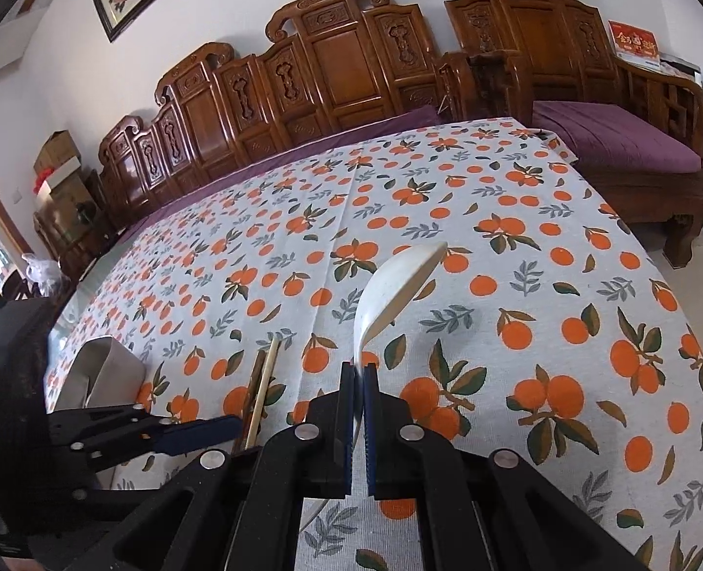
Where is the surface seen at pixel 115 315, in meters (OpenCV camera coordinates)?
(-0.426, 0.048, 0.420)

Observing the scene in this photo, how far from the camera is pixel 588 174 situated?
0.492 m

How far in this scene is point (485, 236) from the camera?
0.814 feet

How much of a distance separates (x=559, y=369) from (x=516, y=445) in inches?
2.15

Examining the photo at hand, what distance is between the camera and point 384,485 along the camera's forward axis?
63mm

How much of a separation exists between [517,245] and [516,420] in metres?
0.149

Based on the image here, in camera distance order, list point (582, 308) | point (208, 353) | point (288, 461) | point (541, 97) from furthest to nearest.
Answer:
point (541, 97), point (208, 353), point (582, 308), point (288, 461)

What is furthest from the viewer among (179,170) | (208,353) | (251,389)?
(179,170)

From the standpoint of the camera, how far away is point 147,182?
142.0 centimetres

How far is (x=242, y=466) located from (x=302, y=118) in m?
1.288

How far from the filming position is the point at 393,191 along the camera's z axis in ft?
1.165

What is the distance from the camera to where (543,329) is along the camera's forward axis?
0.168 meters

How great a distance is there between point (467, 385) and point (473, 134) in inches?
16.91

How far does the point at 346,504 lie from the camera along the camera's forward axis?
13.4cm

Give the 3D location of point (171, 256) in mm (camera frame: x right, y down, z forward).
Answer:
(-329, -56, 481)

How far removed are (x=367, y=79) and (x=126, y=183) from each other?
62.29 inches

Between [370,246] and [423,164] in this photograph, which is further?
[423,164]

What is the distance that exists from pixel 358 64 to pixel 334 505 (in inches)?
50.19

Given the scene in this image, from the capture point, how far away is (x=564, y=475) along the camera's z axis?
0.103 metres

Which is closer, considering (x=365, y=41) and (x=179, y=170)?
(x=365, y=41)

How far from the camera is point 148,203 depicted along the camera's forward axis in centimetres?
149.8

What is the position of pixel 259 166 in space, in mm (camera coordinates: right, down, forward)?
(-375, -487, 1120)
